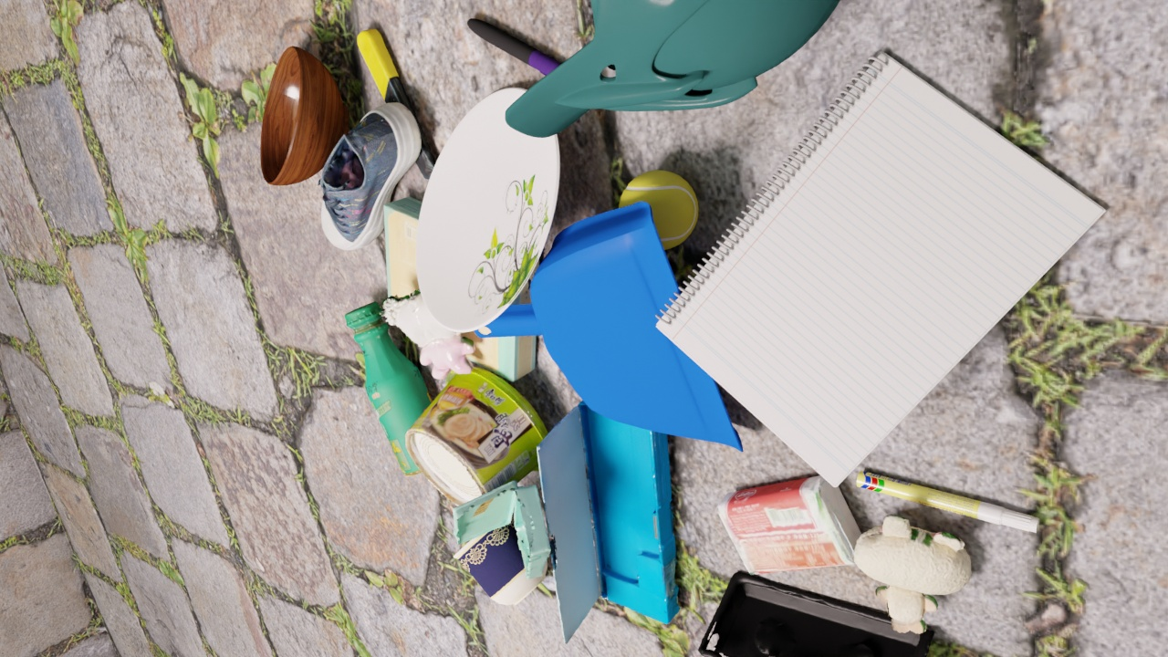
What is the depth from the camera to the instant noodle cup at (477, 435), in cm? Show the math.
Edges: (431, 483), (521, 394)
Physical size across the view ~ 13.5 cm
Apparent size = sqrt((521 - 431)**2 + (483 - 394)**2) = 127 px
Focal length ~ 840 px
Depth = focal length * physical size / apparent size = 840 * 13.5 / 127 = 89.3 cm
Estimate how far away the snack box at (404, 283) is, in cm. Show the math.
Edges: (384, 206), (526, 375)
Physical size across the view ~ 23.5 cm
Apparent size = sqrt((526 - 384)**2 + (375 - 206)**2) = 221 px
Depth = focal length * physical size / apparent size = 840 * 23.5 / 221 = 89.3 cm
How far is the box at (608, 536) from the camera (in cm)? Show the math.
Edges: (585, 405), (616, 604)
Physical size across the view ~ 20.0 cm
Apparent size = sqrt((616 - 585)**2 + (604 - 405)**2) = 201 px
Depth = focal length * physical size / apparent size = 840 * 20.0 / 201 = 83.6 cm
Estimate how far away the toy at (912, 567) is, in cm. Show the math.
Edges: (863, 533), (922, 633)
Physical size across the view ~ 9.2 cm
Apparent size = sqrt((922 - 863)**2 + (633 - 533)**2) = 116 px
Depth = focal length * physical size / apparent size = 840 * 9.2 / 116 = 66.6 cm
